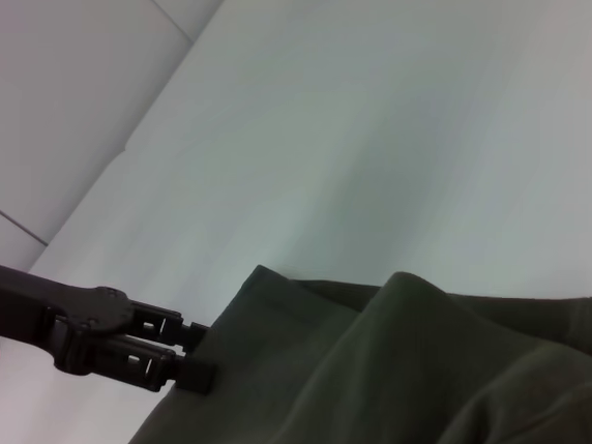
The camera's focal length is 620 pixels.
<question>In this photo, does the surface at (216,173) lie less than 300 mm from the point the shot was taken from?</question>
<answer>no</answer>
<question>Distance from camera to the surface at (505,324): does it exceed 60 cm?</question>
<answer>no</answer>
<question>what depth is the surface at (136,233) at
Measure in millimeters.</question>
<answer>About 643 mm from the camera.</answer>
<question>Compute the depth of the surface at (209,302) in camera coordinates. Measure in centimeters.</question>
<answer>Maybe 45.2 cm.</answer>
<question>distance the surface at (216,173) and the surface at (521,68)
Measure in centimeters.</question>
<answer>They're about 30.8 cm apart.</answer>
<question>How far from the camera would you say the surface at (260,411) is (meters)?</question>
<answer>Roughly 0.333 m from the viewpoint.</answer>
